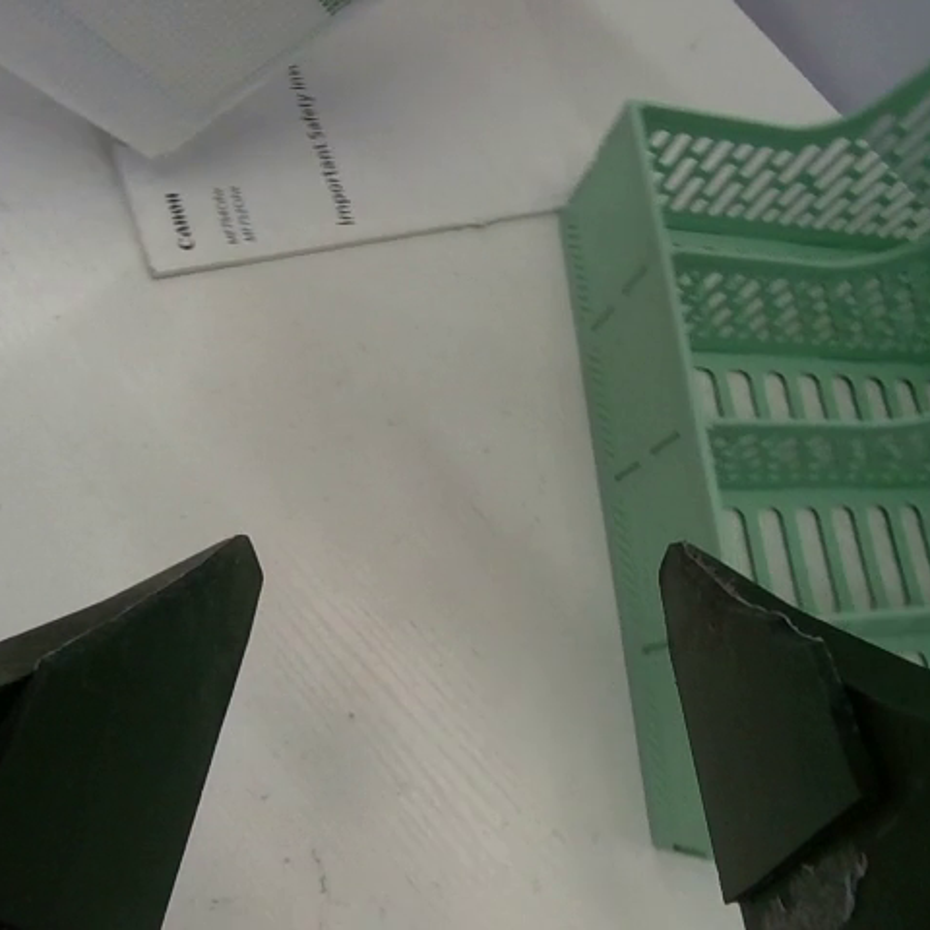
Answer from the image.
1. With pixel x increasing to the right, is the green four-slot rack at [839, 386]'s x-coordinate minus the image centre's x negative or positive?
Positive
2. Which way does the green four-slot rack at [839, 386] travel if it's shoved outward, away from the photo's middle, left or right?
Right
